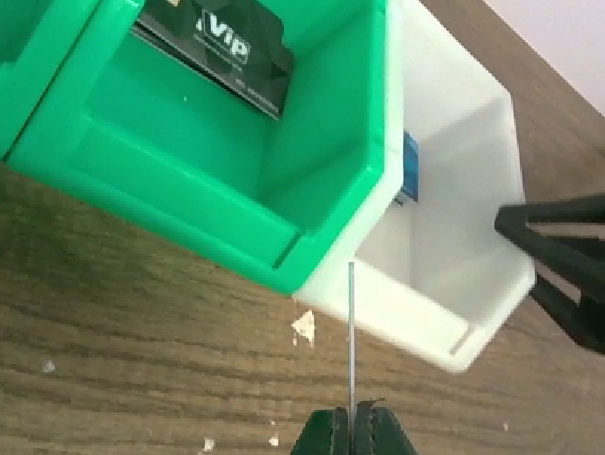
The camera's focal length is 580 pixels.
Q1. Is the spot at <393, 98> located more distant from the camera compared to the spot at <540, 312>? (yes/no)
A1. No

Q2. Can you measure the spot at <363, 321> to the spot at <540, 312>?
A2. 265 mm

Q3. Along the viewing direction, how far away is the spot at <198, 449>?
A3. 230 mm

Q4. Which is at a greater distance from the camera, the spot at <470, 338> or the spot at <599, 363>?
A4. The spot at <599, 363>

Q5. The spot at <363, 321> is how far from the camera?
A5. 260 mm

Q6. what's the real distance the spot at <81, 278> to the spot at <470, 338>
A6. 184 mm

Q7. What's the z-distance of the spot at <81, 278> from the camera?
A7. 225 mm

